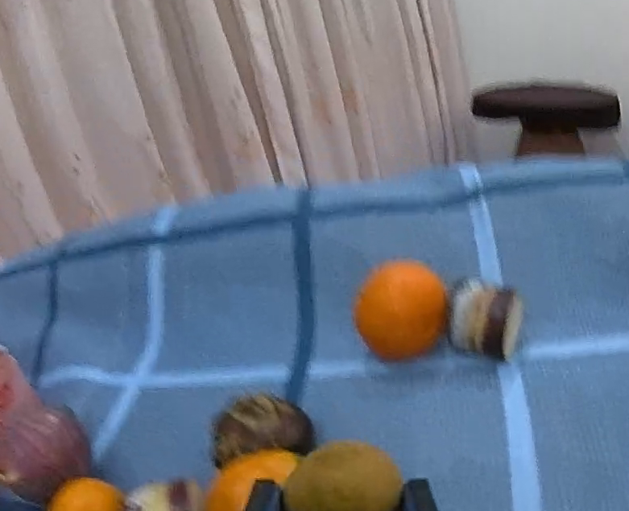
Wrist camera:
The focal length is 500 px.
Between the surface at x=432, y=127 and the surface at x=286, y=133, the distance is 0.94 meters.
The z-distance from the camera to the surface at x=286, y=133 is 1.53 meters.
The z-distance from the camera to the surface at x=432, y=127 is 2.20 meters.
From the viewpoint of this photo, the surface at x=180, y=129 is 1.30 meters away.
The estimated depth of the surface at x=418, y=132 from the camera is 2.13 meters.
Measured from the camera, the closer of the surface at x=141, y=434 and the surface at x=418, y=439 is the surface at x=418, y=439.
Measured from the camera, the surface at x=486, y=323 is 0.22 meters away.
